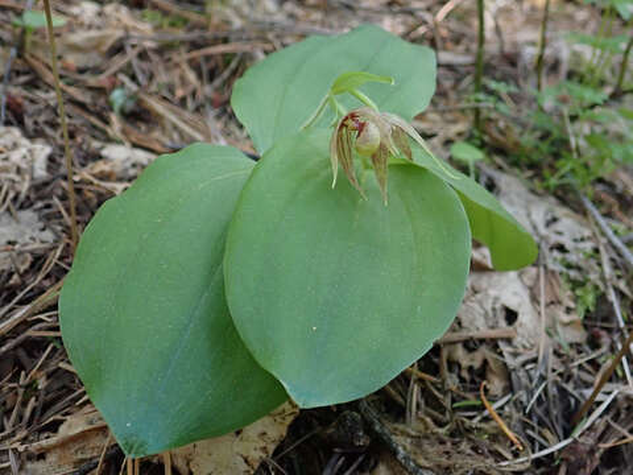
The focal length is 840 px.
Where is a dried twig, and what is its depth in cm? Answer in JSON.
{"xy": [567, 440], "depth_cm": 30.3}
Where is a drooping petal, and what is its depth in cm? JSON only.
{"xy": [348, 157], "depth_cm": 26.1}
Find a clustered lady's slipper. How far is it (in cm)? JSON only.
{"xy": [371, 143], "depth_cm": 25.7}
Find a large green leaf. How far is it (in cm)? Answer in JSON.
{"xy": [165, 308], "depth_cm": 25.5}
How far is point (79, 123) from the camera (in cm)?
40.6
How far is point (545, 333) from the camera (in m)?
0.341
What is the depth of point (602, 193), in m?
0.425
